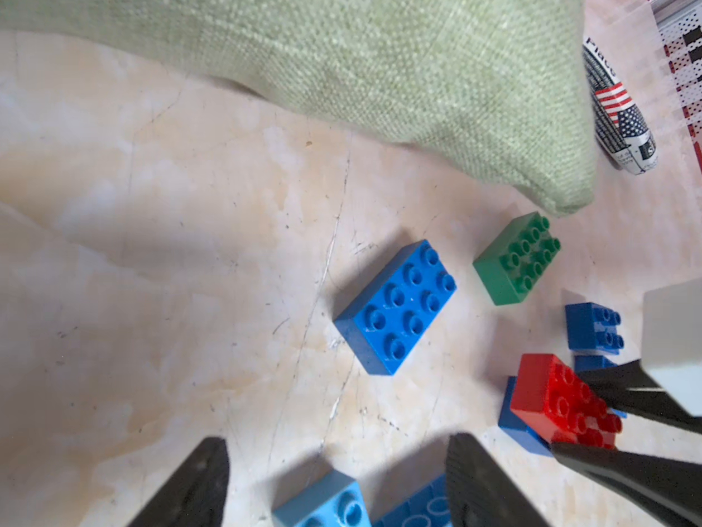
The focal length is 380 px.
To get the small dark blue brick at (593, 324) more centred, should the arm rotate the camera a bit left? no
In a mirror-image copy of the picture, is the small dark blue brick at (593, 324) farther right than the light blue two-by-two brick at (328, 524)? no
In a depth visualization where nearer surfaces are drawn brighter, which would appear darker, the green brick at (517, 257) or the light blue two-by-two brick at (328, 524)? the green brick
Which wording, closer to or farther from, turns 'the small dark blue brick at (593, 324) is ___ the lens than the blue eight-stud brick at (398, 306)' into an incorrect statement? closer to
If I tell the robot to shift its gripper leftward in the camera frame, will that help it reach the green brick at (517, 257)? no
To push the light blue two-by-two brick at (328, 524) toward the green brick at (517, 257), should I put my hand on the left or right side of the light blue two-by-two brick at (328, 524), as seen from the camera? left
